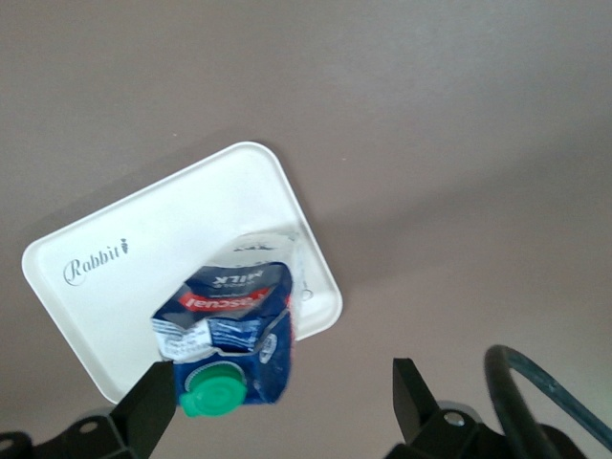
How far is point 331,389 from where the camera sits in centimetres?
43.9

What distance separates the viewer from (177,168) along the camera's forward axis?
0.375m

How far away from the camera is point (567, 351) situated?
42.2 centimetres

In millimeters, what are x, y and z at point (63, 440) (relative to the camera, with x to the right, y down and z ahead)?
(-66, 56, 98)

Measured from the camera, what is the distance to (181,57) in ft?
1.158

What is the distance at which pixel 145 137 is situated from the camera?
369 mm

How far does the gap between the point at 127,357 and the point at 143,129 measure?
0.828 feet

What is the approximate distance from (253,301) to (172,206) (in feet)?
0.684

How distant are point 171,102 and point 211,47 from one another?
0.066m

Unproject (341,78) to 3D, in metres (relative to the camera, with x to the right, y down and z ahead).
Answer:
(0.032, -0.147, 0.356)

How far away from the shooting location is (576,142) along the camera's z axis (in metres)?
0.366

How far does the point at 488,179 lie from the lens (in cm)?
37.6

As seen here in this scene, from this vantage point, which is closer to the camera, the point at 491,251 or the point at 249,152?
the point at 249,152

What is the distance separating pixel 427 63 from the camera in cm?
35.1

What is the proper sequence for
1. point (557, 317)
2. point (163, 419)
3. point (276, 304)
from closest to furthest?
point (163, 419) < point (276, 304) < point (557, 317)

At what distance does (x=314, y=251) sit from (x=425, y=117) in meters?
0.175

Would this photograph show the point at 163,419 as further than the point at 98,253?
No

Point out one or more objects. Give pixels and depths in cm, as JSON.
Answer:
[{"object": "green cap", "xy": [212, 393], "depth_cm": 16.0}]
